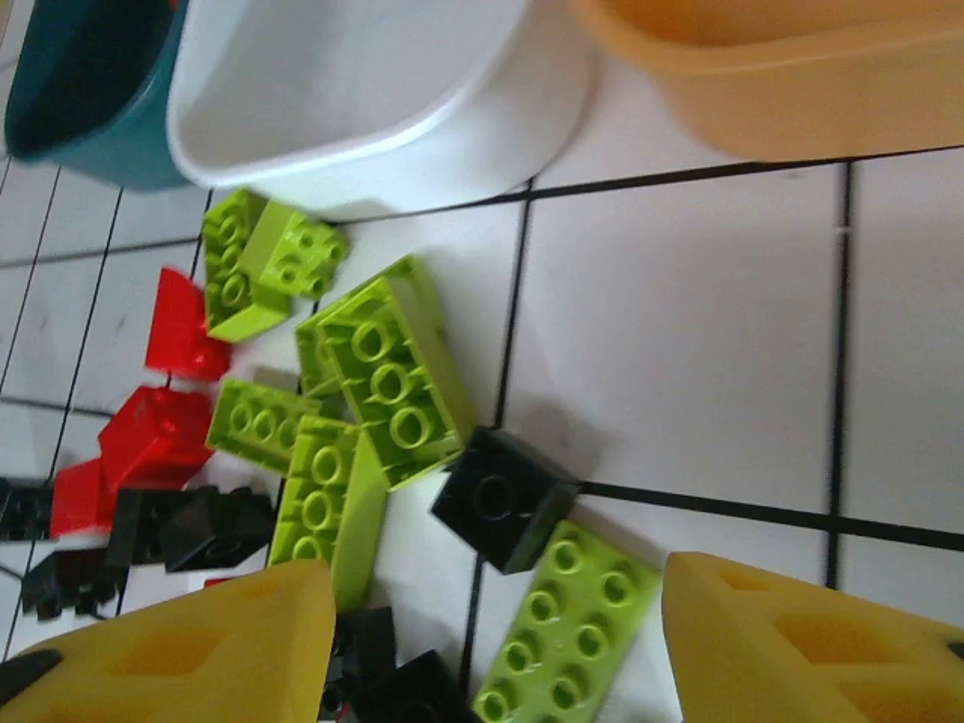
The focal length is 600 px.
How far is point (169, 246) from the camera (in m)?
0.335
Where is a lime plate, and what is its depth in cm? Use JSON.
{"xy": [565, 634], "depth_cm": 16.7}
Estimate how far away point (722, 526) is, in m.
0.160
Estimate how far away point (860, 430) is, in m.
0.148
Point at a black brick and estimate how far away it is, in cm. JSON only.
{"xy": [500, 499], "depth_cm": 17.2}
